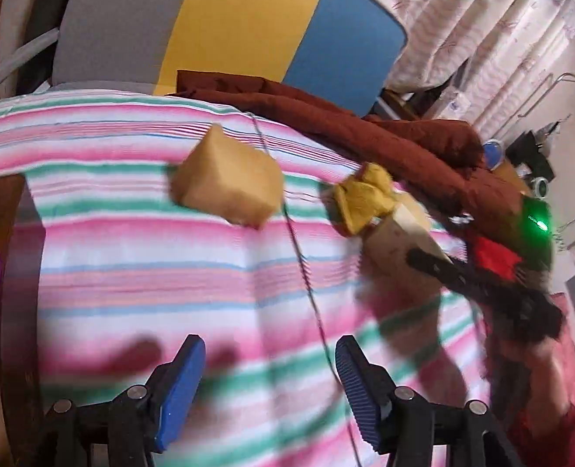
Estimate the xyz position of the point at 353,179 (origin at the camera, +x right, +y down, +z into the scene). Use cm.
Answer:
(7.0, -5.9, 27.7)

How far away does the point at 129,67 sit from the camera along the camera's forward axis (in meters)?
0.576

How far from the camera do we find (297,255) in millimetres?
221

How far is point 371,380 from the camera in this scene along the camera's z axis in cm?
8.0

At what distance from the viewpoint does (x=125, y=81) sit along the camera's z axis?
59.9cm

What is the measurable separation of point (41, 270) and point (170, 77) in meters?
0.745

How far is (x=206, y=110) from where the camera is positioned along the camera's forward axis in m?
0.301

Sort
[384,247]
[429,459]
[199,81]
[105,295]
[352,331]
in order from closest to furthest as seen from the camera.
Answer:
[429,459] < [105,295] < [352,331] < [384,247] < [199,81]

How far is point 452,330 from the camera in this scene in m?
0.277

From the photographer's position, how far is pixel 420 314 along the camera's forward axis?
0.262m

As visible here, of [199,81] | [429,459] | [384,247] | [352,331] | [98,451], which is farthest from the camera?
[199,81]

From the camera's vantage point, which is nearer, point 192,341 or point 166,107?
point 192,341

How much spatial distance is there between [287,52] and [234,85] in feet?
1.385

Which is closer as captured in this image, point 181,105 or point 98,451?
point 98,451

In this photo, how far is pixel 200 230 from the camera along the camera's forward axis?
0.194 m

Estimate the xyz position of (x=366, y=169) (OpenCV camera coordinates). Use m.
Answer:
(0.084, -0.069, 0.272)

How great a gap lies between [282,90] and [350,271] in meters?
0.363

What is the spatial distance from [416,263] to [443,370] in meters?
0.128

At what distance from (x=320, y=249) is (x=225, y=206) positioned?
0.303 feet

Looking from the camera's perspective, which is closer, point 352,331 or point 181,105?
point 352,331

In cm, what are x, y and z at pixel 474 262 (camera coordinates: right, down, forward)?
(33.2, 3.9, 38.9)

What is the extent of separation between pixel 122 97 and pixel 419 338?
43.5cm

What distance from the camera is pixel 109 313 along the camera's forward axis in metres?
0.129
